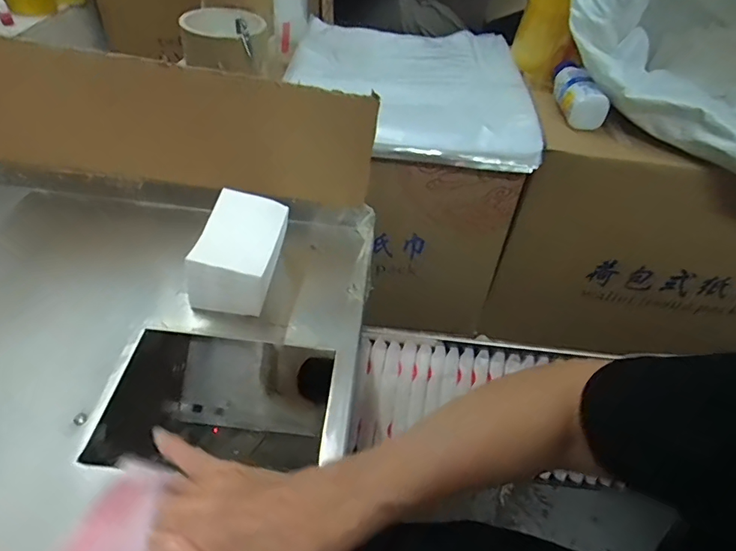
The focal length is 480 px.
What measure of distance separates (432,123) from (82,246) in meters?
0.428

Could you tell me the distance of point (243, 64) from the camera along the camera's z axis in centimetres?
55.2

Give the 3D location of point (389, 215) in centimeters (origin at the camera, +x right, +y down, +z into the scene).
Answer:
(3.0, -8.5, 67.5)

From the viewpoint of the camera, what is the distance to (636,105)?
563 mm

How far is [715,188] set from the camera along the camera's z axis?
1.893ft

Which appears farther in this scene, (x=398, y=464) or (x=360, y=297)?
(x=360, y=297)

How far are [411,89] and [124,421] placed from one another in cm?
52.3

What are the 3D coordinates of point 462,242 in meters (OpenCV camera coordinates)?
(0.138, -0.048, 0.704)

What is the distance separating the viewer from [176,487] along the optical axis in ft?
0.995

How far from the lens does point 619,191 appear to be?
623mm

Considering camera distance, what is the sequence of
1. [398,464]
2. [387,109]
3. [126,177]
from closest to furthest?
[398,464]
[126,177]
[387,109]

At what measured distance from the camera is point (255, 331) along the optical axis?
1.473 feet

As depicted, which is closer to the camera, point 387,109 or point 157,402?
point 157,402

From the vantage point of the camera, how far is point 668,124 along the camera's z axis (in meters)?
0.558

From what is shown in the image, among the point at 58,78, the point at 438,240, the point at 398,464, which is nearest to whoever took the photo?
the point at 398,464

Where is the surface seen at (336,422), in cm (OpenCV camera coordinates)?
(-2.5, 12.0, 39.2)

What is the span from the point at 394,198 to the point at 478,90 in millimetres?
187

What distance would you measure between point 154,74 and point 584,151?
0.487 m

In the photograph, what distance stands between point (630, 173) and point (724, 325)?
13.05 inches

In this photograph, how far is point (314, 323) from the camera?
0.457 metres

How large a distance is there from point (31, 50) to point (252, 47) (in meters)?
0.218

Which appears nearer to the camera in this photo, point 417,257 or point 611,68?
point 611,68

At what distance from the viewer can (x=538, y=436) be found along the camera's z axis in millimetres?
326
